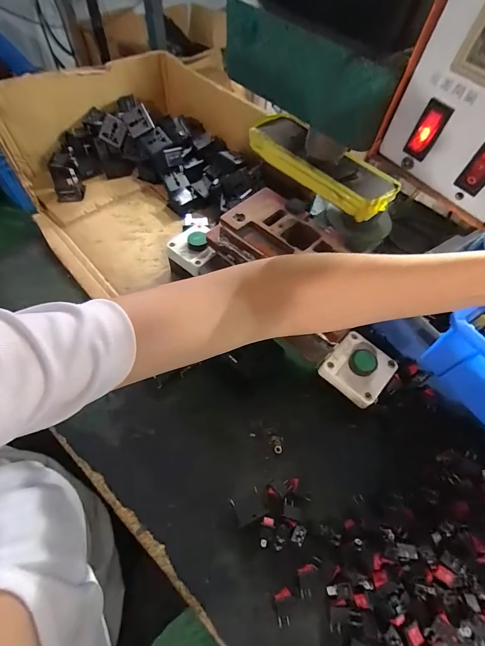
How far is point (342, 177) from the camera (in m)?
0.300
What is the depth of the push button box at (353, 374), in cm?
39.8
